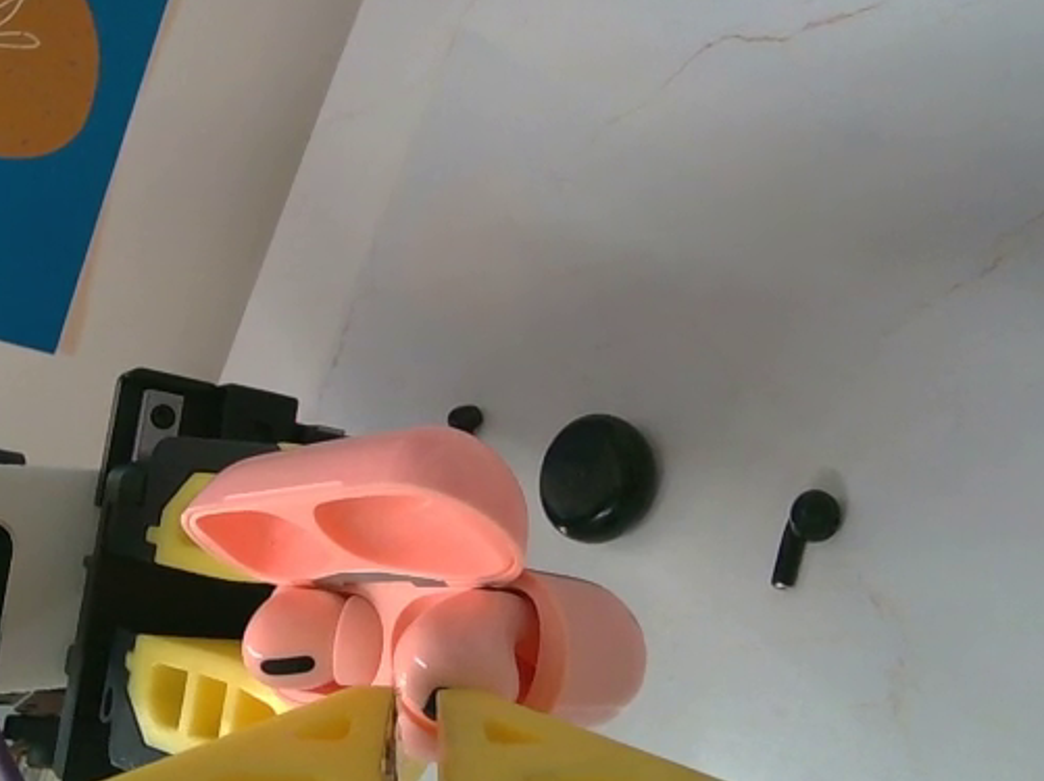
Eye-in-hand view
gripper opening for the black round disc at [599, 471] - 47 mm
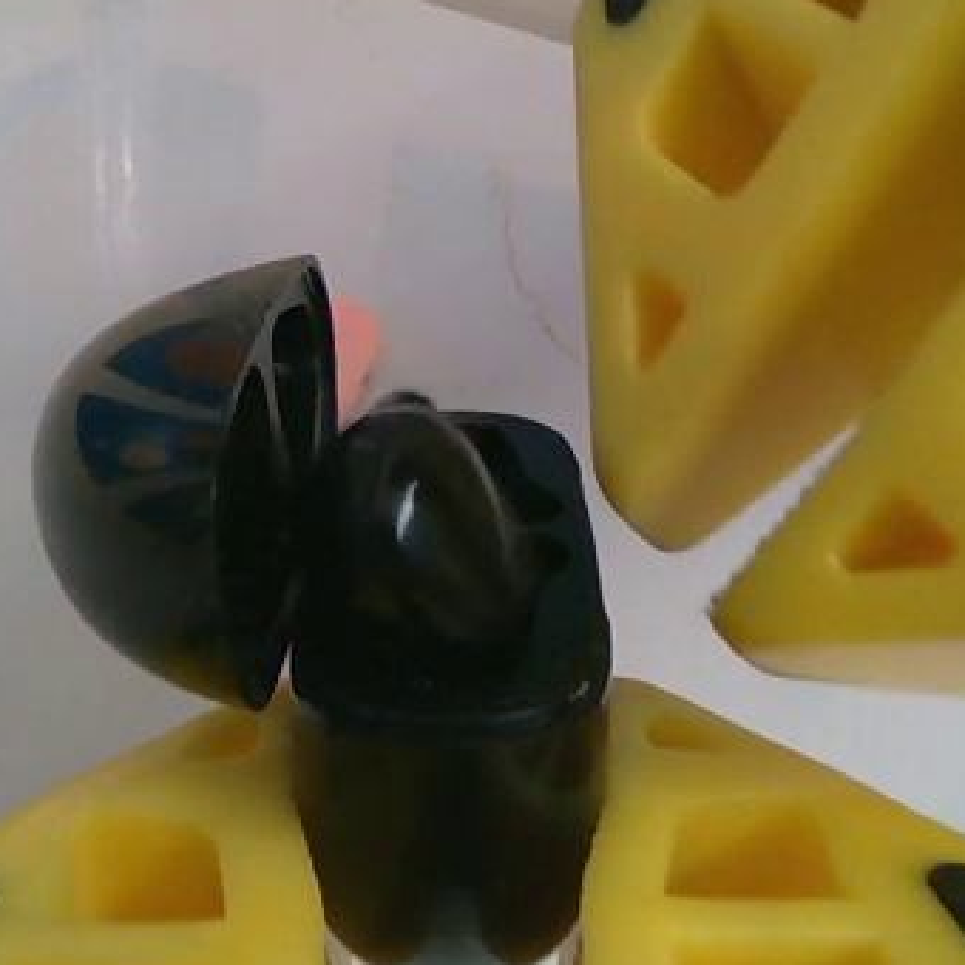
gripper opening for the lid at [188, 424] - 17 mm
